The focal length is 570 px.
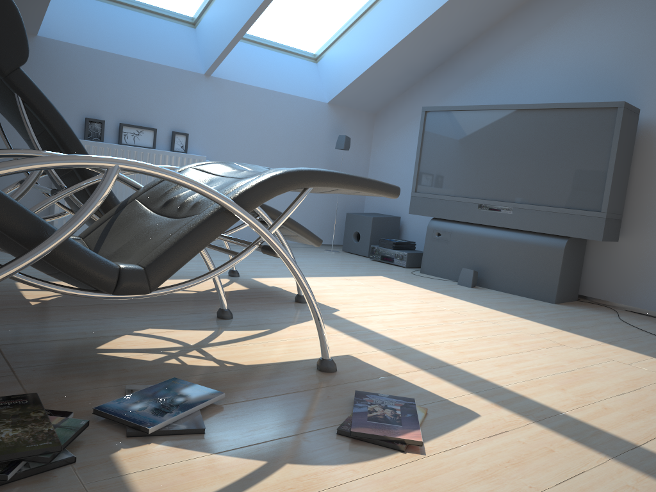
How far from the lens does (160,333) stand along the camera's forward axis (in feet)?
7.47

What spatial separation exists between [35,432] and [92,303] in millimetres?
1471

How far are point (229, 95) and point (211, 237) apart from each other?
3706mm

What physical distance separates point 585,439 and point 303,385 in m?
0.87

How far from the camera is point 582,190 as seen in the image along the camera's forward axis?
4025 mm

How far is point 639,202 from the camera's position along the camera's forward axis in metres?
4.11

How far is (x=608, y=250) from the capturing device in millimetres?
4278

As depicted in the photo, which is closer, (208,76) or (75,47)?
(75,47)

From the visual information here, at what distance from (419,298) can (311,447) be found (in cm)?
239

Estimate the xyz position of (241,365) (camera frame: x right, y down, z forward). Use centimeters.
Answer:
(-31, 42, 200)

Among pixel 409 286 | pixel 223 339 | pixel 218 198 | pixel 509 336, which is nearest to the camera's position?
pixel 218 198

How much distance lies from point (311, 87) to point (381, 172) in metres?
1.18

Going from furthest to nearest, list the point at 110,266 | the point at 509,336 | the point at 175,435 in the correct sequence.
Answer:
1. the point at 509,336
2. the point at 110,266
3. the point at 175,435

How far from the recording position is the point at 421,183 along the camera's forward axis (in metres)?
5.02

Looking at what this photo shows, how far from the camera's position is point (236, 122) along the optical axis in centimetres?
522

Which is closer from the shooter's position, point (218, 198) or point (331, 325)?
point (218, 198)

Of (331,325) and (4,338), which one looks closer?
(4,338)

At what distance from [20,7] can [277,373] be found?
336cm

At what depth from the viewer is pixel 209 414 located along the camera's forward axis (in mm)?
1566

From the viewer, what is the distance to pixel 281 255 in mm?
1848

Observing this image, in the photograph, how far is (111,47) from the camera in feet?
14.6

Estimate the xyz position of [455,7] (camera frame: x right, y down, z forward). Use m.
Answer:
(1.07, -1.99, 4.75)

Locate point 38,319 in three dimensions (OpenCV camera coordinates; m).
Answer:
(-1.16, 0.29, 2.28)
